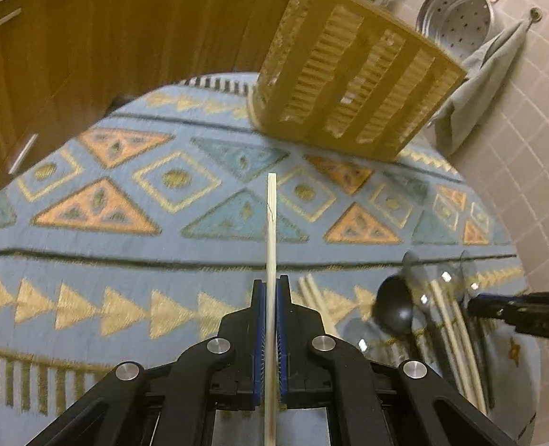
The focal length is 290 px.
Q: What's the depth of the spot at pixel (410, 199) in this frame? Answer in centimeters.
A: 29.7
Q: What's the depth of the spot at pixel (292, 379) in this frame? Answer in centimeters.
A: 6.7
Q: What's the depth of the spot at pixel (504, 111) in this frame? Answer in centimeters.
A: 47.1
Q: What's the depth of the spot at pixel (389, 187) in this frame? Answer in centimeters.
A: 29.2
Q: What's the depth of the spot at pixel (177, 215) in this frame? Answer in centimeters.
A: 18.1
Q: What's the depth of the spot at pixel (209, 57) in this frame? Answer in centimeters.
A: 107.8
